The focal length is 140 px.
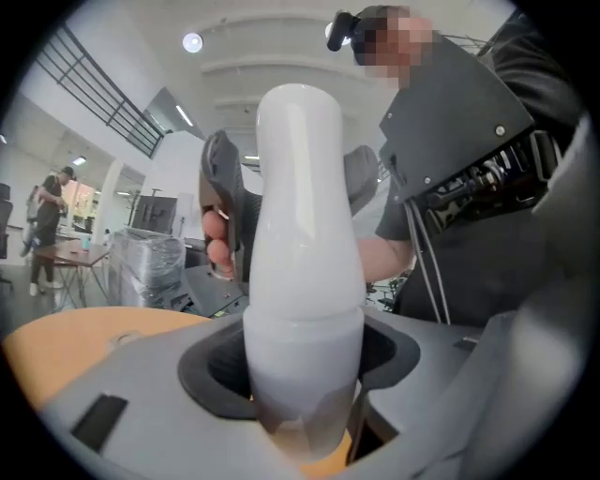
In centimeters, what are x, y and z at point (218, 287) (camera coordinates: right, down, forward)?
(-87.9, 54.8, 136.9)

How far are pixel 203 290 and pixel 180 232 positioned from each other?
112.53 inches

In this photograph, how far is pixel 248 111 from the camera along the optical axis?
5.678 m

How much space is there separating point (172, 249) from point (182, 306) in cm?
82.8

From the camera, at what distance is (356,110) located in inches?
190.87

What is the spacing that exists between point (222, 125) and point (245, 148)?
222.8 cm

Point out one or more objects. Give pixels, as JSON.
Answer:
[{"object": "upright white spray bottle", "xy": [300, 235]}]

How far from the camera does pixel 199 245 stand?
2.206 m

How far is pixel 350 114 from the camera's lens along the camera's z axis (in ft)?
16.992

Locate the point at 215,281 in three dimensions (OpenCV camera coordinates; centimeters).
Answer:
(-91.5, 48.4, 136.0)

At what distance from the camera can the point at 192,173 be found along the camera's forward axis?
3.490 metres

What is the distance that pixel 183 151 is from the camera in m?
3.546

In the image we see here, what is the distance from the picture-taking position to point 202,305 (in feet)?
3.316

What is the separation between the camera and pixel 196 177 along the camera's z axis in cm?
348.7
